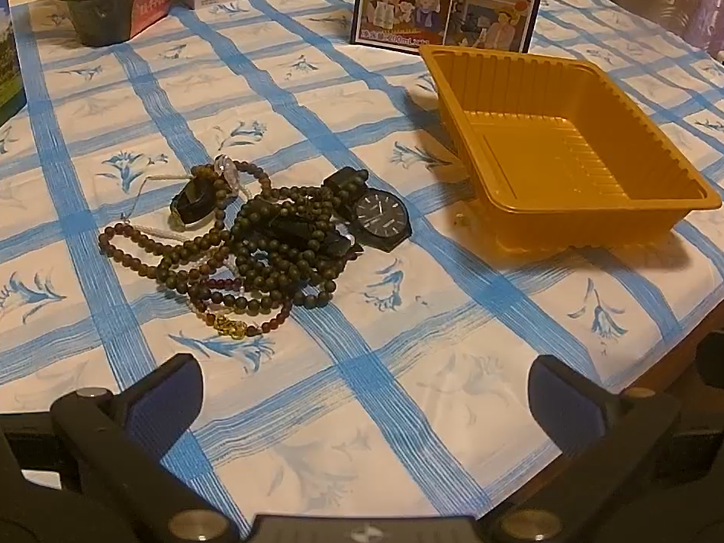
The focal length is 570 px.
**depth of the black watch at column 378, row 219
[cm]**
approx. 42.8 cm

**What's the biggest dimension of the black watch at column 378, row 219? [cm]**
approx. 7.6 cm

